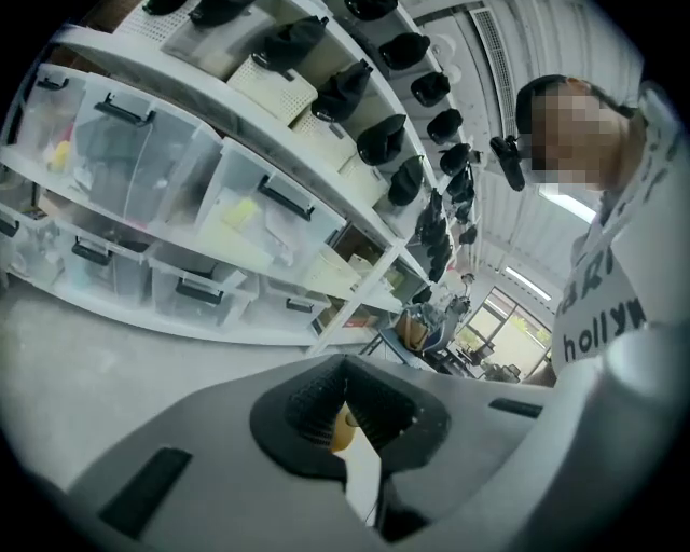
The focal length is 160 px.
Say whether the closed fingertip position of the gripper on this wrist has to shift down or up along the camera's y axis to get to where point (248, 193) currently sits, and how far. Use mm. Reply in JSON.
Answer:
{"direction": "up", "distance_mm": 272}

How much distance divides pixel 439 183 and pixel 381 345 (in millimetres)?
1816

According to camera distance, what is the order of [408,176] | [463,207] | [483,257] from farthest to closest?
1. [483,257]
2. [463,207]
3. [408,176]

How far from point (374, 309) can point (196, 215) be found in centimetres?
179.3

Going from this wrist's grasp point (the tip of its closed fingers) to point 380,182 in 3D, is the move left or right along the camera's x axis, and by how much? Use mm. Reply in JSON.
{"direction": "right", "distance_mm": 159}

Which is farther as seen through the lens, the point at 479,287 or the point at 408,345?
the point at 479,287

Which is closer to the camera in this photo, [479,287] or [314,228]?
[314,228]

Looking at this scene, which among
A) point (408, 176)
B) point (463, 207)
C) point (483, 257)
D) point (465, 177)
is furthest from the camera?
point (483, 257)

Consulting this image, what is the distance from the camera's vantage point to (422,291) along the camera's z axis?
158.8cm

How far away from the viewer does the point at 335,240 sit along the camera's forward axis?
4.569 ft

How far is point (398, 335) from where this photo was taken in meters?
1.352

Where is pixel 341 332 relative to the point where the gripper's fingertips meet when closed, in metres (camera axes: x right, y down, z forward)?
(-0.021, 0.420, 1.240)

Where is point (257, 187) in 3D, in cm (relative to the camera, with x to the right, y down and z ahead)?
(-19.8, -21.0, 32.4)

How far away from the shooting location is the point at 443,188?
0.872 m

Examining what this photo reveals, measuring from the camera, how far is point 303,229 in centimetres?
50.0

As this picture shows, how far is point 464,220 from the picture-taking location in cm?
115.8

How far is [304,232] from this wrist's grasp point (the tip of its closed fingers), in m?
0.465

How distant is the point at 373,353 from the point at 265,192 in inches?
71.24

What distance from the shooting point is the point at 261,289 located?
2.288ft

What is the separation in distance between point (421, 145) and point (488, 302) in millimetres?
5592

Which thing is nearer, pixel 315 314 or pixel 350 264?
pixel 315 314

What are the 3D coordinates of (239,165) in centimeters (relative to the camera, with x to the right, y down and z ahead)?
(-24.1, -26.3, 30.0)

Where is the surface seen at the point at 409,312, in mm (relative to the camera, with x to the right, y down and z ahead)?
(612, 321, 1420)

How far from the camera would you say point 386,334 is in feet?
4.191

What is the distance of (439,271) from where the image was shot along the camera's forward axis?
1.409 m

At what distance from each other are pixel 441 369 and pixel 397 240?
4.636 ft

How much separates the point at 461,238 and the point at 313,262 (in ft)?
5.420
